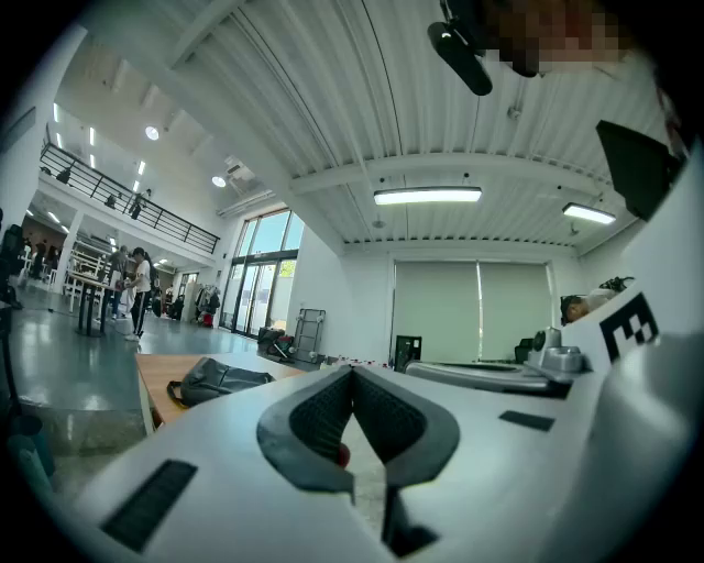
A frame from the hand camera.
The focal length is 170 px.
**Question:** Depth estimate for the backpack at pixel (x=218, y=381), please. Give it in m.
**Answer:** 0.60 meters.

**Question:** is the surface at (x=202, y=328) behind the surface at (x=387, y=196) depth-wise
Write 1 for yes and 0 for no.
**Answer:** 1

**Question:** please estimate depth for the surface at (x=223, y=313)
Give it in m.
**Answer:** 4.54 meters.

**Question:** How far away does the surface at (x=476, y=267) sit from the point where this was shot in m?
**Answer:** 2.89 meters.

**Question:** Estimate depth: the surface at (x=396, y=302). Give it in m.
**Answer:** 3.17 meters.

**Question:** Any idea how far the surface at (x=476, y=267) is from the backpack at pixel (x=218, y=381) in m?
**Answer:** 4.02 meters.

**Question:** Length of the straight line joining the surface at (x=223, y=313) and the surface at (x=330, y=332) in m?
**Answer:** 3.87 meters.

